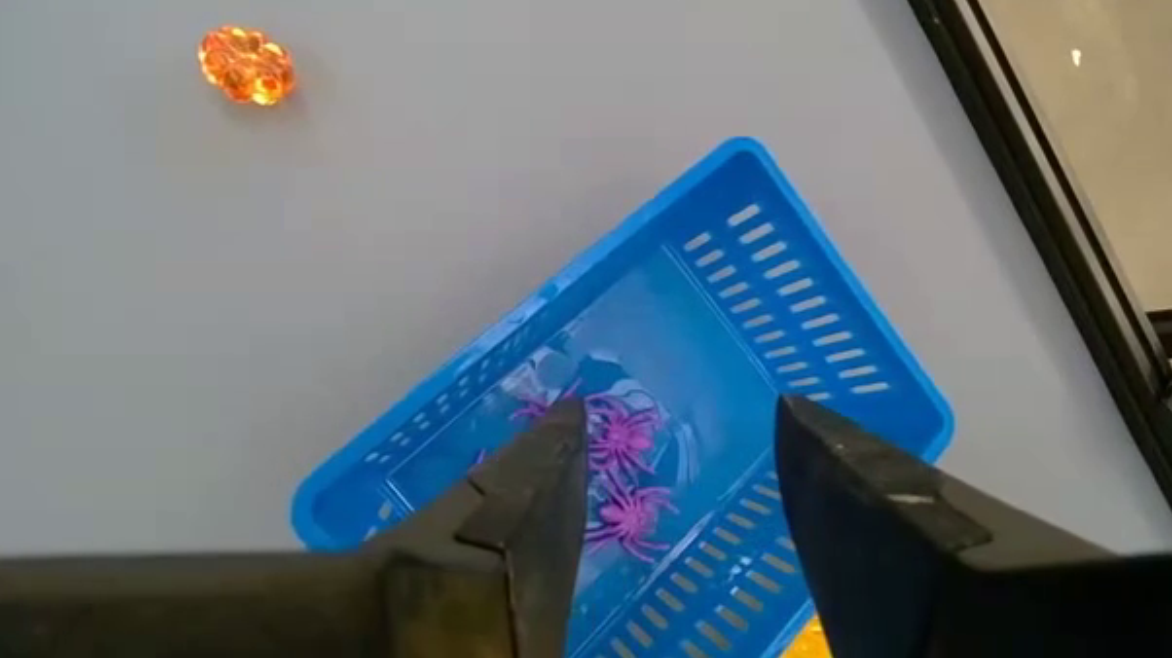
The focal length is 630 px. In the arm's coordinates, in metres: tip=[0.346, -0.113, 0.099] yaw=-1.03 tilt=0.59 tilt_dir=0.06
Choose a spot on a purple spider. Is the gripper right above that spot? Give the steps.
Purple spider: at (625, 427)
Spot straight below the gripper: (556, 431)
Gap right in the image ≈ 0.023 m
Gap up in the image ≈ 0.001 m
Image right, in the arm's axes = (cos(yaw), sin(yaw)) = (cos(-1.03), sin(-1.03)) = (0.515, -0.857)
Image up, in the arm's axes = (-sin(yaw), cos(yaw)) = (0.857, 0.515)
Move = gap right · image right + gap up · image up = 0.023 · (0.515, -0.857) + 0.001 · (0.857, 0.515) = (0.013, -0.019) m
Goal = tip + move = (0.346, -0.113) + (0.013, -0.019) = (0.359, -0.132) m
Length of the move = √(0.013² + (-0.019)²) = 0.023 m
Lined up (within 0.02 m)? 0.023 ≥ 0.02, so no
